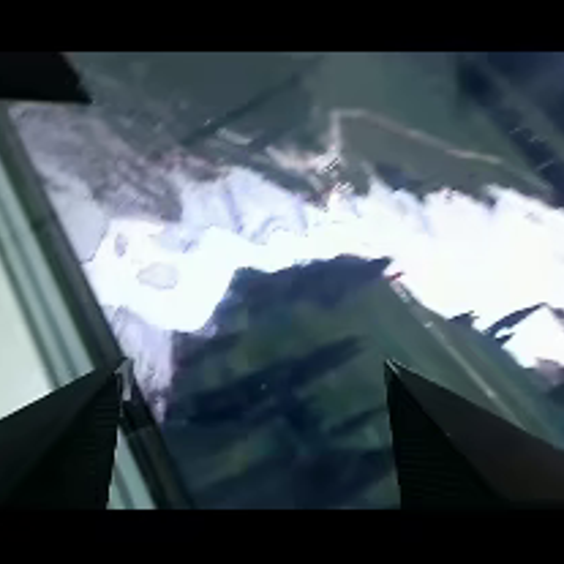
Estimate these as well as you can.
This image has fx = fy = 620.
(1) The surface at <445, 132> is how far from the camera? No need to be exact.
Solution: approx. 63 centimeters
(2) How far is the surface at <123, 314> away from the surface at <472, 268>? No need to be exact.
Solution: approx. 33 centimeters
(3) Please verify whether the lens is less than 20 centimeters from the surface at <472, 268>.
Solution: no
